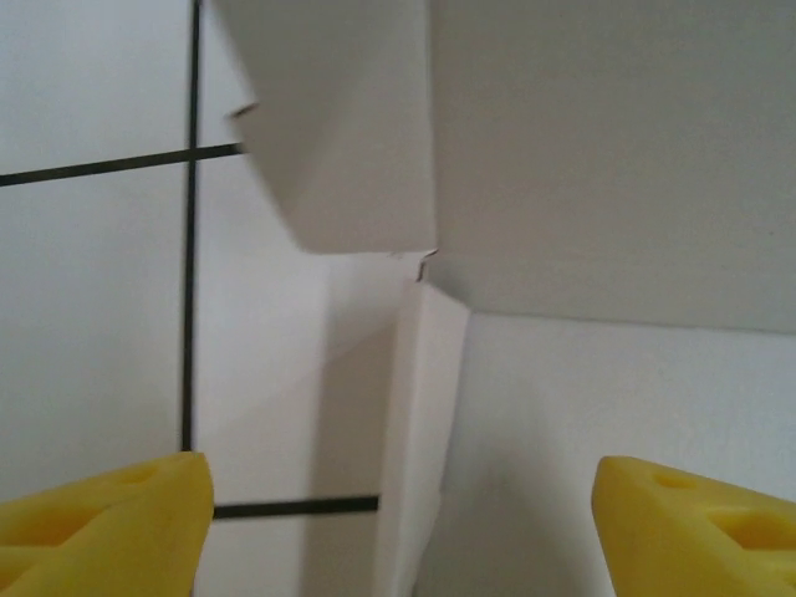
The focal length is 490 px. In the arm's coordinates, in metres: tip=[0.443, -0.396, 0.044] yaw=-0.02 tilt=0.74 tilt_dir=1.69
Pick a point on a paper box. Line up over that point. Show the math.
Paper box: at (597, 163)
Going straight down, the gripper lands at: (413, 473)
Error right in the picture ~ 0.031 m
Error up in the picture ~ 0.045 m
Picture right, in the arm's axes = (cos(yaw), sin(yaw)) = (cos(-0.02), sin(-0.02)) = (1.000, -0.020)
Picture up, in the arm's axes = (-sin(yaw), cos(yaw)) = (0.020, 1.000)
Move = error right * picture right + error up * picture up = 0.031 * (1.000, -0.020) + 0.045 * (0.020, 1.000) = (0.032, 0.044) m
Goal = tip + move = (0.443, -0.396) + (0.032, 0.044) = (0.475, -0.352) m
Length of the move = sqrt(0.032**2 + 0.044**2) = 0.054 m
Lined up before moving (within 0.02 m)? 0.054 >= 0.02, so no
